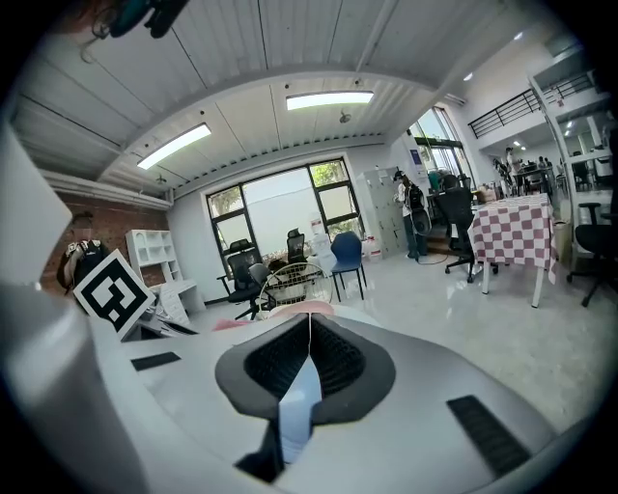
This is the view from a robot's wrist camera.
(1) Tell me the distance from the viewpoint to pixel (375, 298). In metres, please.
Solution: 1.54
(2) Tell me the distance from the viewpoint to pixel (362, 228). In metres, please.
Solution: 3.25
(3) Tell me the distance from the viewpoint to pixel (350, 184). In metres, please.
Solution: 3.23
